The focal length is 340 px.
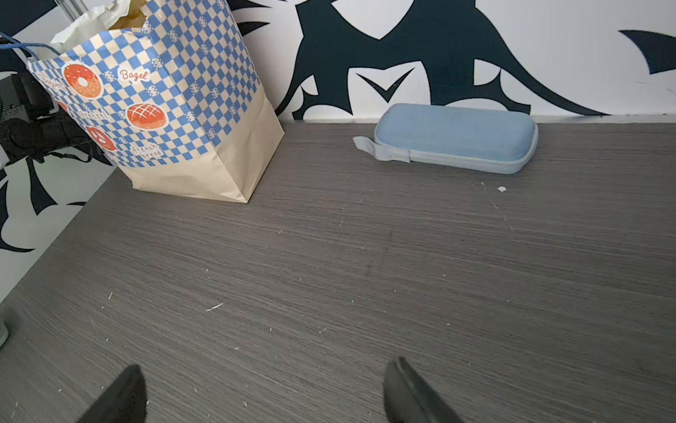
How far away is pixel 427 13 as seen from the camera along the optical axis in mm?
450

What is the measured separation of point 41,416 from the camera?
384 millimetres

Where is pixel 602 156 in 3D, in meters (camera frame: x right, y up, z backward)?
(0.269, 0.057, -0.418)

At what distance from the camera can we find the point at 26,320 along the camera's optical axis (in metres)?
0.489

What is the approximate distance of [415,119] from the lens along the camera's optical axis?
18.36 inches

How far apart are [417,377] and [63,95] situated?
0.526m

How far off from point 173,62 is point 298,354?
1.107ft

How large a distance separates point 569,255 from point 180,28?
18.13 inches

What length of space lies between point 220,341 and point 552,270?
0.340 meters

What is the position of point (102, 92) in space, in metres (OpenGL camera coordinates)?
(-0.299, 0.140, -0.372)

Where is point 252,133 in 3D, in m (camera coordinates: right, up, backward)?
(-0.137, 0.115, -0.510)

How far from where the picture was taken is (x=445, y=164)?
1.469 feet

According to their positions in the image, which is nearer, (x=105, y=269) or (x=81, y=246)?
(x=105, y=269)

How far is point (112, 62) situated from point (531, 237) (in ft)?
1.581

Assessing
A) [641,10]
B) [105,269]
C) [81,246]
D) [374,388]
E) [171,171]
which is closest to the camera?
[374,388]

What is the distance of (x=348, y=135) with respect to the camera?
0.549m

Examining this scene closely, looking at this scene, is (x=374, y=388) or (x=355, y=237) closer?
(x=374, y=388)

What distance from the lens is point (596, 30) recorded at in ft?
1.372

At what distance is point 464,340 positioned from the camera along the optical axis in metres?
0.339

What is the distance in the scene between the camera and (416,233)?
1.355ft

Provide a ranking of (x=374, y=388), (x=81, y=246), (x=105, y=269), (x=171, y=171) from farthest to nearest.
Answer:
1. (x=81, y=246)
2. (x=105, y=269)
3. (x=171, y=171)
4. (x=374, y=388)

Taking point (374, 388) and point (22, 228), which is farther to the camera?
point (22, 228)

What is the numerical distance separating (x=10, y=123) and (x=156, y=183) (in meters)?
0.229
